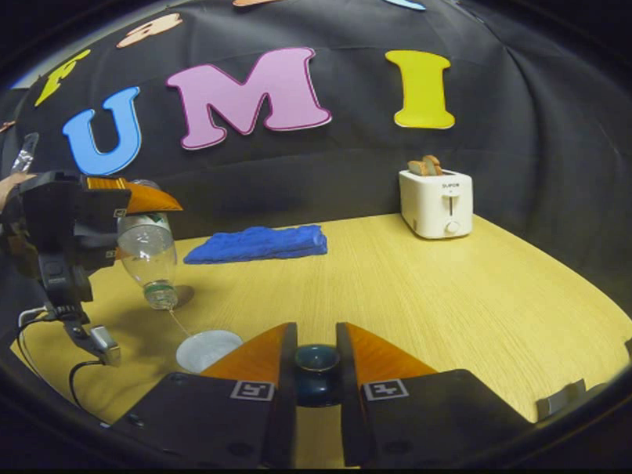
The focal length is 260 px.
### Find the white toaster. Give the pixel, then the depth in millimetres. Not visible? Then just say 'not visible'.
[436, 203], 452 millimetres

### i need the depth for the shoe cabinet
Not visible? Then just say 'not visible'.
not visible

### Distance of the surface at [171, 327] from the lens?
356 millimetres

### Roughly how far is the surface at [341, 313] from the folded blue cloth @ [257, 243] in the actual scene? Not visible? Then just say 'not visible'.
334 millimetres

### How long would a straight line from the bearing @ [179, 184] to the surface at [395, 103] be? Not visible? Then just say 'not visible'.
not visible

